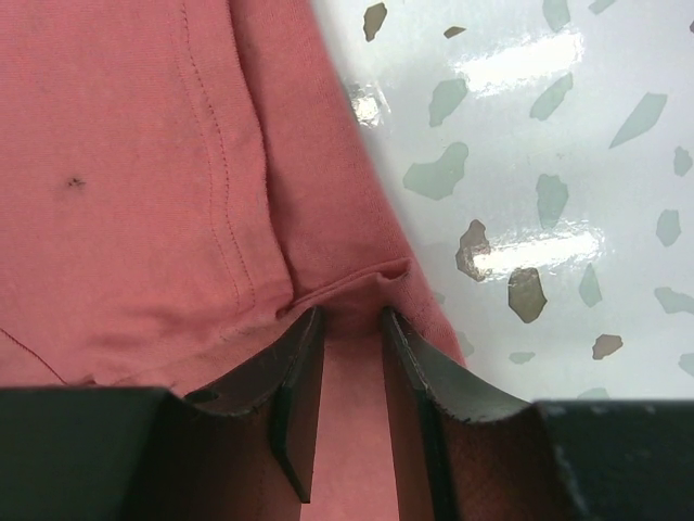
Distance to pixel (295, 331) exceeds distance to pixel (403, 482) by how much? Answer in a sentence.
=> The range offset of pixel (295, 331) beyond pixel (403, 482) is 30 millimetres.
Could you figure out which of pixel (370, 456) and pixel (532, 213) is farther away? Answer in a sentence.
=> Of pixel (370, 456) and pixel (532, 213), the one farther from the camera is pixel (370, 456).
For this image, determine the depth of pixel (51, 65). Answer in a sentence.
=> From the lens, pixel (51, 65) is about 133 millimetres away.
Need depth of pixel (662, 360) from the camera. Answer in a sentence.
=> The range from the camera to pixel (662, 360) is 146 millimetres.
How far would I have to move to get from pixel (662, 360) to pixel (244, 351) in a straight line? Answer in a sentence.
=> The actual distance between pixel (662, 360) and pixel (244, 351) is close to 147 millimetres.
